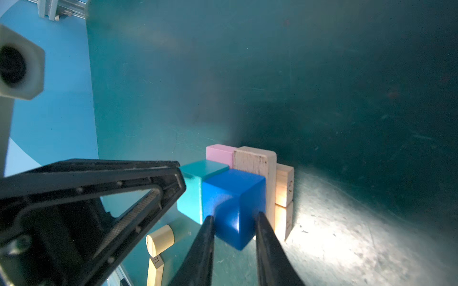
Give the lateral move that would center the gripper on the pink bar. I need it in centimetres.

Left: 0.6 centimetres.

Give the lateral move that would center the gripper on the tan cylinder. I need it in centimetres.

Left: 10.1 centimetres.

Give the lateral move that would center the gripper on the teal cube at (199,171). I need it in centimetres.

Left: 2.0 centimetres.

How far must you still advance to be level with the tan cylinder, in centimetres?

Around 8.3 centimetres.

To point my fingers straight at the pink bar, up or down in my image?

Up.

How much more forward travel do the fingers need to be level with the teal cube, in centimetres?

Around 2.6 centimetres.

In the wrist camera's image, what's the vertical gap between the tan cylinder and the gripper's pointing direction, in centimetres?

Down: 15.1 centimetres.

